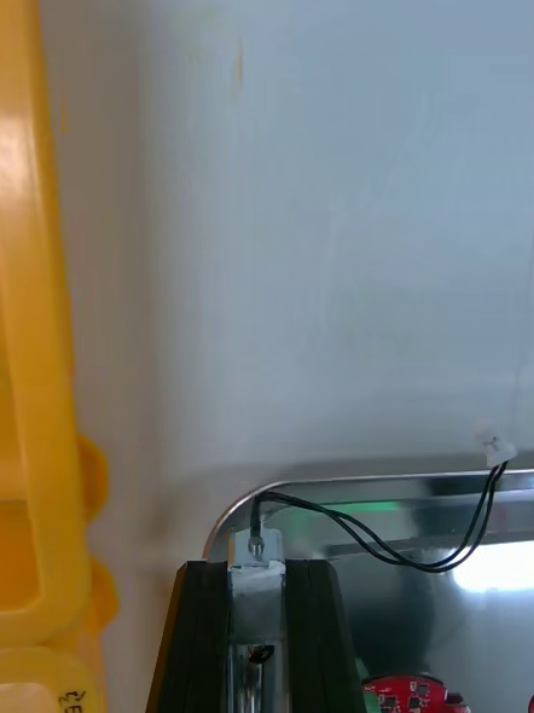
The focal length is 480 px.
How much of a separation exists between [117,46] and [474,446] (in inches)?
9.47

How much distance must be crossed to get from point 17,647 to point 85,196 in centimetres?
17.0

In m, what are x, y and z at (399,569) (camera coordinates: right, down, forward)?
(0.070, 0.112, 0.250)

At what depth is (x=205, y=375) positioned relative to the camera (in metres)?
0.217

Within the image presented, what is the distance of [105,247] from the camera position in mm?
200

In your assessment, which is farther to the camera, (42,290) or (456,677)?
(456,677)

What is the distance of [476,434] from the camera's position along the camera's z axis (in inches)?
9.40

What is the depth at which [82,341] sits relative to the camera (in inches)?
8.19

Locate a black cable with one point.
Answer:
(422, 566)

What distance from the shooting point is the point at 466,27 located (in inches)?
7.71

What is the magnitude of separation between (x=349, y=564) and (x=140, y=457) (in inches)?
4.75

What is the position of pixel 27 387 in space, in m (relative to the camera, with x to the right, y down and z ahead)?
(-0.072, 0.009, 0.141)

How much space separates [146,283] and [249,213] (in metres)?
0.054

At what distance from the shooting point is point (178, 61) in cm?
18.7

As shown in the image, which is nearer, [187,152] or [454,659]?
[187,152]

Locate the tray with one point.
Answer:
(371, 476)

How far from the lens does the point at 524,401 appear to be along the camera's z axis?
0.781 ft

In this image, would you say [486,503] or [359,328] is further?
[486,503]

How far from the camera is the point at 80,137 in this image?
189mm
